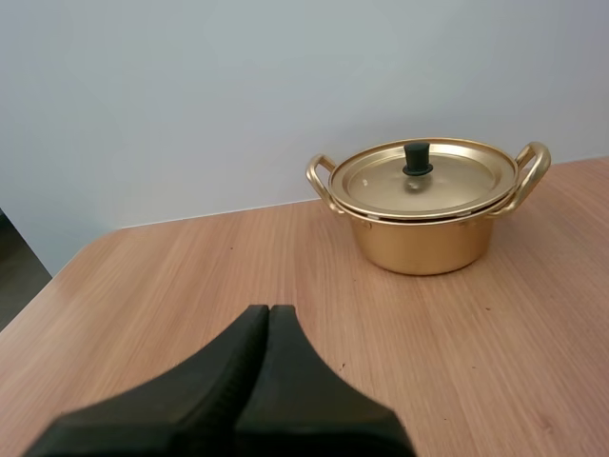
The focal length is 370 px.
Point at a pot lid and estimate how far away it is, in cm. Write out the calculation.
Position in the image: (428, 178)
Edge pixels: (330, 182), (516, 175)
Size in the image = √((516 − 330)² + (182 − 175)²) = 186 px
Physical size ≈ 16.0 cm
Distance = focal length × physical size ÷ size in the image = 370 × 16.0 ÷ 186 = 31.8 cm
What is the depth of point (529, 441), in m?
0.201
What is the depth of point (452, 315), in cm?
28.6
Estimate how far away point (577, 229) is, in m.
0.347
